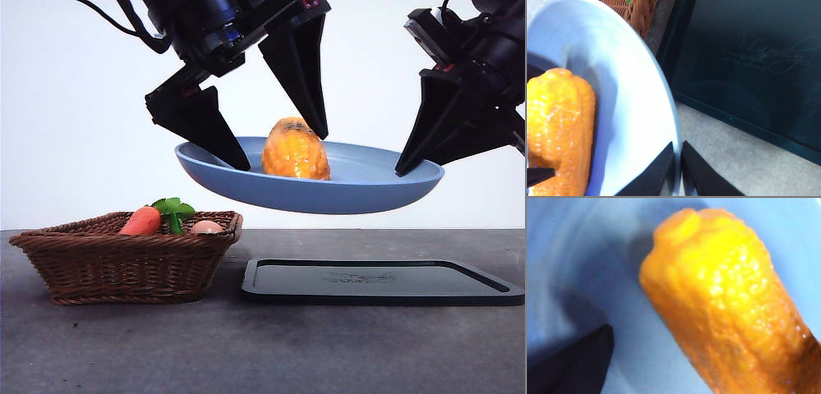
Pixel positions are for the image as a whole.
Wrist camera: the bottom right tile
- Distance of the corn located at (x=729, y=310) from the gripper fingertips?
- 1.9 centimetres
